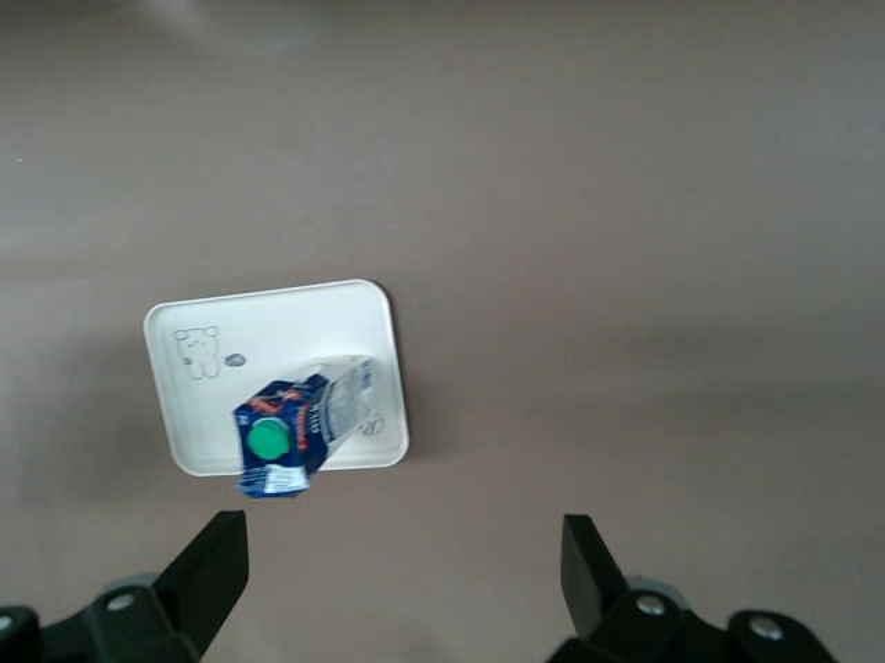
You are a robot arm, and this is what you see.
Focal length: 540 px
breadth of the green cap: 33 mm
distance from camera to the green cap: 440 mm
